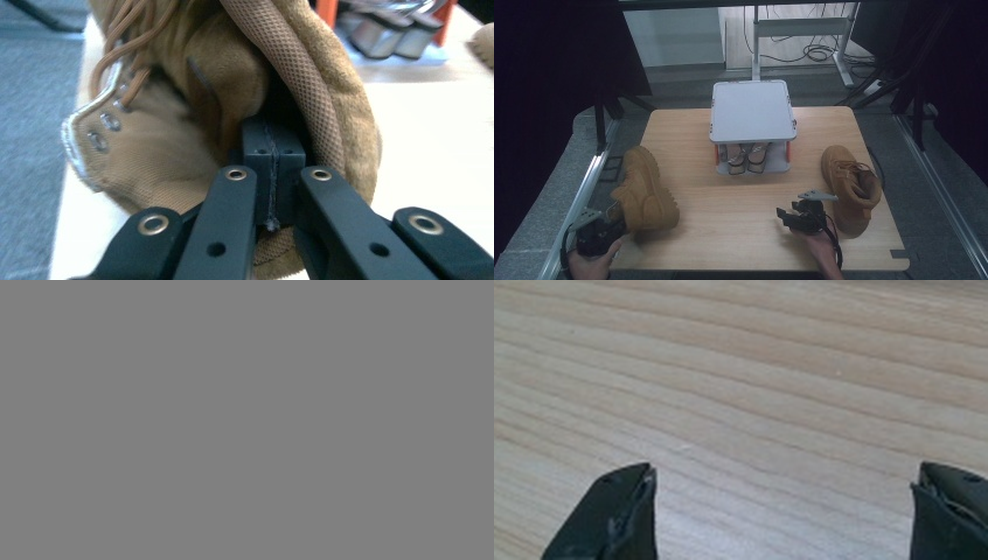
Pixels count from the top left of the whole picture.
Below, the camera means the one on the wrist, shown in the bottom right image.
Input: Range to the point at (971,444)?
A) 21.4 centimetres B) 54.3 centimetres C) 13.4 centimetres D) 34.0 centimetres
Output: C
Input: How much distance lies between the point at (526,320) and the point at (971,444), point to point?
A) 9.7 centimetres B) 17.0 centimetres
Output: B
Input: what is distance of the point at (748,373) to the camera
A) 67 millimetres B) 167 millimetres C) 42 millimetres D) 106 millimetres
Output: B
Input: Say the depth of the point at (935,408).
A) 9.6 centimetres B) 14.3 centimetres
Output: B
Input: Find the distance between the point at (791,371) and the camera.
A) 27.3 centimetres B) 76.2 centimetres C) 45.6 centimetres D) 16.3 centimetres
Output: D
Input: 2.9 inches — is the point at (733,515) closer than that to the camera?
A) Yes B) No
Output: B
